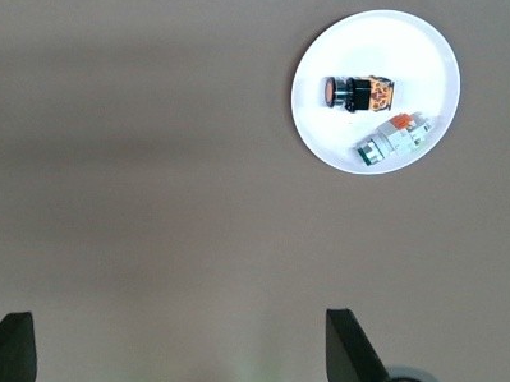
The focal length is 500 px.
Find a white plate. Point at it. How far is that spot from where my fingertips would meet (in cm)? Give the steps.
Where the fingertips would meet: pixel (180, 320), depth ≈ 16.4 cm
White plate: pixel (393, 45), depth ≈ 53.5 cm
Forward = object depth − fingertip depth = 53.5 − 16.4 = 37.1 cm
Right of the fingertips ≈ 20.6 cm
Down from the fingertips ≈ -16.3 cm
Straight-line distance = √(forward² + right² + down²) = √(37.1² + 20.6² + (-16.3)²) = 45.5 cm
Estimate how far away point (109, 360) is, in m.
0.67
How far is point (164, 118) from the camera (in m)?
0.57
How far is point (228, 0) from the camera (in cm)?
53.1
